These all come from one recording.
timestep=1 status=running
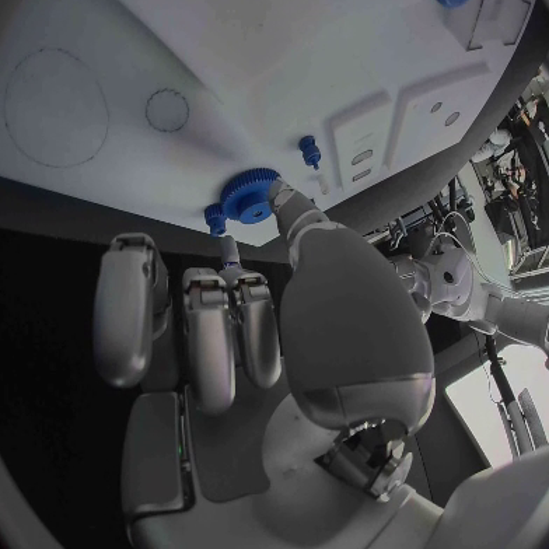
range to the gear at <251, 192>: 15 cm
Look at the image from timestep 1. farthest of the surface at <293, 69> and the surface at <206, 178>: the surface at <206, 178>
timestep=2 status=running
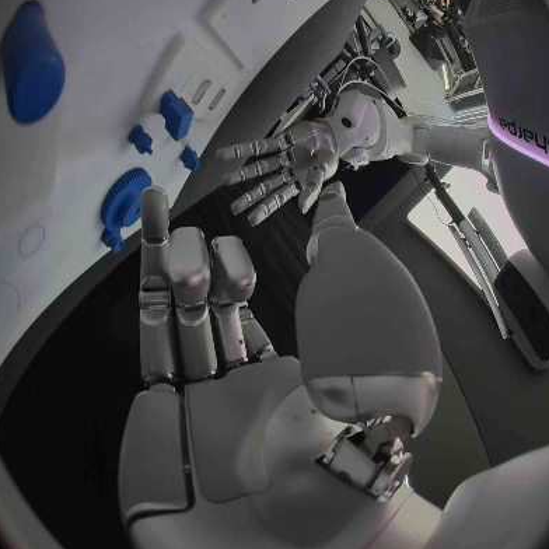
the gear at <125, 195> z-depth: 14 cm
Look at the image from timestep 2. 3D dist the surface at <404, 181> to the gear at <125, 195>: 330 cm
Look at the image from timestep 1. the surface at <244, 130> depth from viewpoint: 10 cm
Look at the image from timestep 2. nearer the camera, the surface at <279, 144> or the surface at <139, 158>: the surface at <139, 158>
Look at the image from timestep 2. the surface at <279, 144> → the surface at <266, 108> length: 21 cm
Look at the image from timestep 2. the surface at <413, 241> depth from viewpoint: 194 cm
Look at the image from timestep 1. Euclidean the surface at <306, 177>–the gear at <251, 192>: 6 cm
